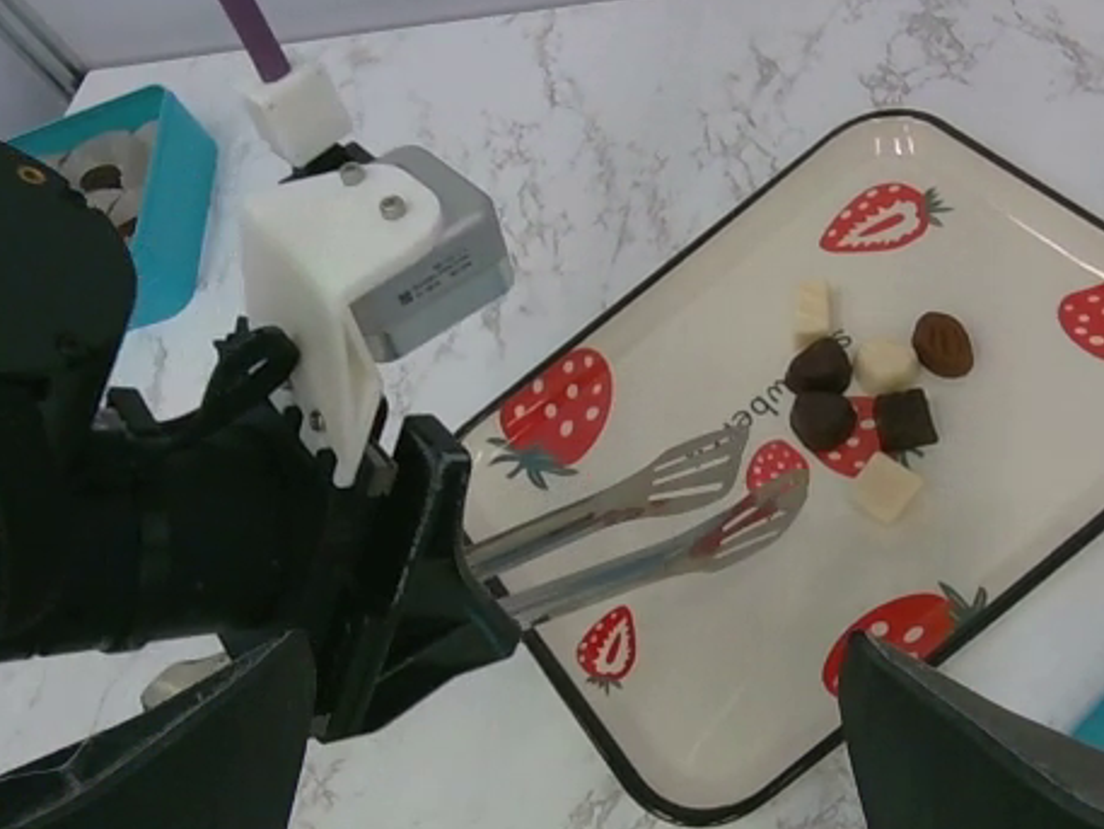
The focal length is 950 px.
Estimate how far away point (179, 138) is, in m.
0.705
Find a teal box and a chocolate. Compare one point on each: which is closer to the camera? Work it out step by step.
Teal box: at (177, 201), depth: about 69.1 cm
Chocolate: at (820, 416), depth: about 47.1 cm
Comparison: 47.1 < 69.1
Answer: chocolate
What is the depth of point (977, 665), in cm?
41.4
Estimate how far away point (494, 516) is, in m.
0.523
